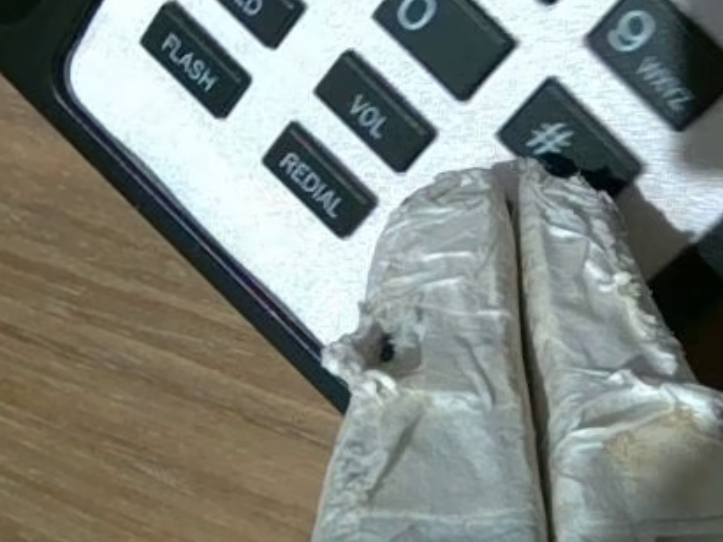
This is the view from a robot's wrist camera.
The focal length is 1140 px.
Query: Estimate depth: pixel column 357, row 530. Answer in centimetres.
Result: The camera is 8.3 cm from pixel column 357, row 530.
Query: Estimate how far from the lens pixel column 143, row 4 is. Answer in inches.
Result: It's roughly 5.5 in from the lens.
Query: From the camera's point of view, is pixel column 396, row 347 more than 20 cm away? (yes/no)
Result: No.
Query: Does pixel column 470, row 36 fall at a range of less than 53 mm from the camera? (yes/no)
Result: No.
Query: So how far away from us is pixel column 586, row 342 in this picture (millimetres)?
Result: Roughly 95 mm from the viewpoint.
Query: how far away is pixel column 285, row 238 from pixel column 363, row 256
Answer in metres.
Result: Looks like 0.011 m.
